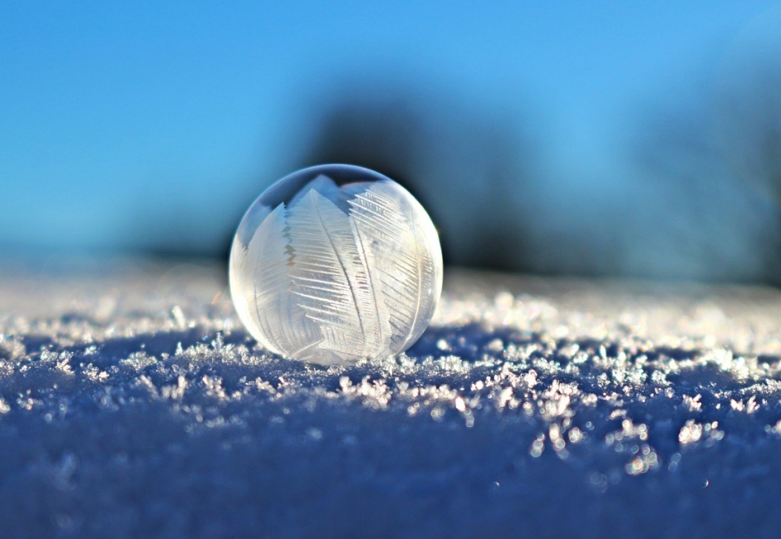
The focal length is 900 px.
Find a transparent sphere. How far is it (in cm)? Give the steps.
Pixel: (336, 266)
Edge pixels: (229, 269), (440, 264)
Size in the image = √((440 - 229)² + (269 - 264)²) = 211 px
Real size ≈ 4.0 cm
Depth = focal length × real size / size in the image = 900 × 4.0 / 211 = 17.1 cm
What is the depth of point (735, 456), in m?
0.136
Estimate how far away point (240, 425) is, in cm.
13.5
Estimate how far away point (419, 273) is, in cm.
17.4
